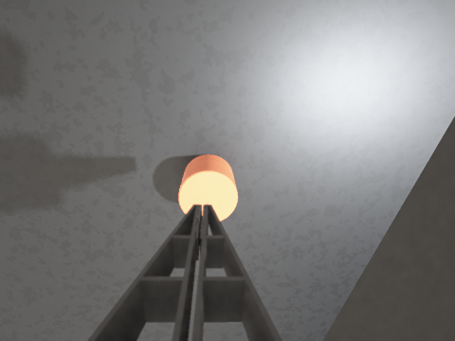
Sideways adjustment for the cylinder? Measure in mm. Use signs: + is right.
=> 2
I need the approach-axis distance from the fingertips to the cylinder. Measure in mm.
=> 53
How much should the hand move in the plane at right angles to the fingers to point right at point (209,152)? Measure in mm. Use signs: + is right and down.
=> (2, -6)
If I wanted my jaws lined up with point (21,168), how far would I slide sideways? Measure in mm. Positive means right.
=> -169
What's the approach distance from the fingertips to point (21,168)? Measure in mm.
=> 92
